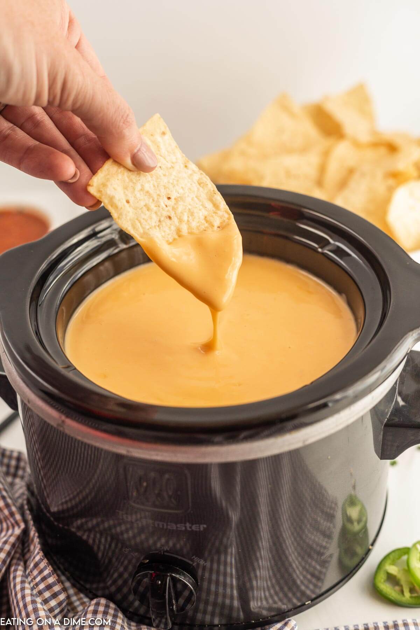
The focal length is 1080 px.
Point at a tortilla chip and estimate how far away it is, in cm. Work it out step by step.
Position in the image: (160, 192)
Edges: (97, 172), (230, 216)
Apparent span = √((230 - 97)² + (216 - 172)²) = 140 px
Physical span ≈ 5.8 cm
Distance = focal length · physical span / apparent span = 1080 · 5.8 / 140 = 44.7 cm
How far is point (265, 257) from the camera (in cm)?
51.7
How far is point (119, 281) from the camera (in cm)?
50.8
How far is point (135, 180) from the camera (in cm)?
43.8
